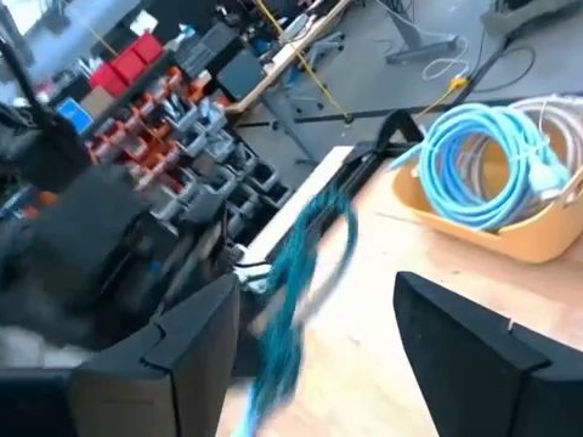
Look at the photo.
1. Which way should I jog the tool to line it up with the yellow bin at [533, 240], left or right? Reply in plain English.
My answer: right.
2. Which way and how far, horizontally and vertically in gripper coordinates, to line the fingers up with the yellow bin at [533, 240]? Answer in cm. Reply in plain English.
It's 22.6 cm right and 8.8 cm down.
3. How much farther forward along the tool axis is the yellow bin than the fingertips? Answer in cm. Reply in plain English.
Still 23.6 cm.
